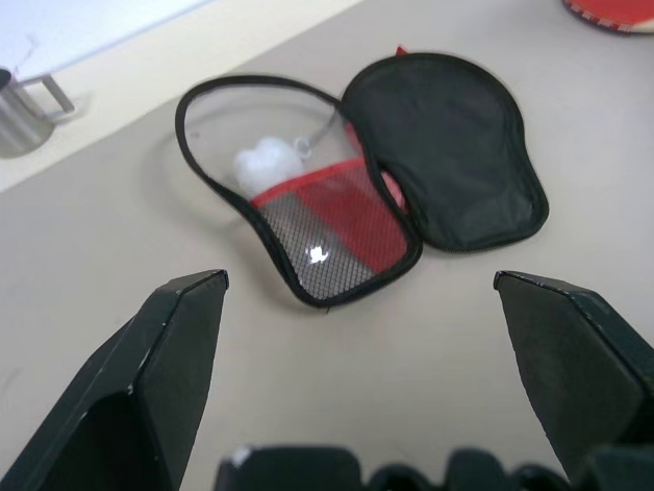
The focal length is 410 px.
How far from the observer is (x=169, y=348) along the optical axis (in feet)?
0.220

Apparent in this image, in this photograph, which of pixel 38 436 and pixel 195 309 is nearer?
pixel 38 436

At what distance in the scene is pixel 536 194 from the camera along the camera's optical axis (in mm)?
331

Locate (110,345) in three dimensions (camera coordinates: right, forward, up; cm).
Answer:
(-3.5, 6.6, -1.6)

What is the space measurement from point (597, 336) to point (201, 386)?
73mm

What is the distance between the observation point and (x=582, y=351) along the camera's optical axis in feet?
0.231

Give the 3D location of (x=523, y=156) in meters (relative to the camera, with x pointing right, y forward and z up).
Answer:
(0.169, 0.352, 0.076)

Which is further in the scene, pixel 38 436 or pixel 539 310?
pixel 539 310

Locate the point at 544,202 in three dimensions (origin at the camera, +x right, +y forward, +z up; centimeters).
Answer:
(17.5, 32.9, 3.4)

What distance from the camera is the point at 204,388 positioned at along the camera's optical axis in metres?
0.084

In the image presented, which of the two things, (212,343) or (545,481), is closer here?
(545,481)

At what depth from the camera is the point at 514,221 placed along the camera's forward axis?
321 mm

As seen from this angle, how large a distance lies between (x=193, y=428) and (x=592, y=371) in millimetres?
72

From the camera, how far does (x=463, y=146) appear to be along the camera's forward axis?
0.363 m

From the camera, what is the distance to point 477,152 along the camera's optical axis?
35.8 cm

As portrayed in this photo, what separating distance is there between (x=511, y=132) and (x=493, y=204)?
0.086 meters

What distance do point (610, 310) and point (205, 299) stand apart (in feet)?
0.257

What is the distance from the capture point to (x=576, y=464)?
0.071 m

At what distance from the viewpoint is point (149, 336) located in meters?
0.066

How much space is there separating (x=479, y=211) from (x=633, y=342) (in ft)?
0.902
